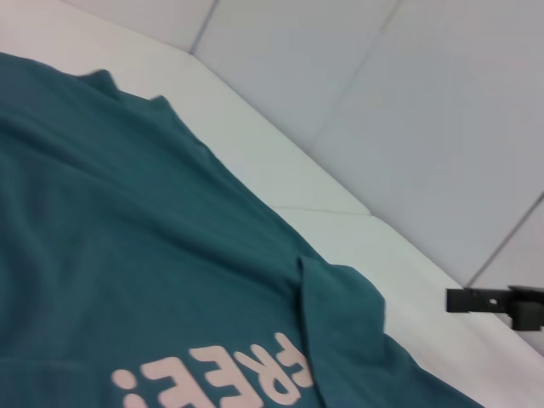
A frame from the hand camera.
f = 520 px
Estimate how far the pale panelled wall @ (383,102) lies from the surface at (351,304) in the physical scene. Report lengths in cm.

52.8 cm.

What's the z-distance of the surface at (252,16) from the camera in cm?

109.2 cm.

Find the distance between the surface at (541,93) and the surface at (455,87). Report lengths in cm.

12.6 cm.

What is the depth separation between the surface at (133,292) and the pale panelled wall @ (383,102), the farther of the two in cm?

55.5 cm.

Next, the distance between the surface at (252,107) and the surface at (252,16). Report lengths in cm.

19.4 cm.

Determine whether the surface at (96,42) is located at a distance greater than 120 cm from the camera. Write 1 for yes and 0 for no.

0

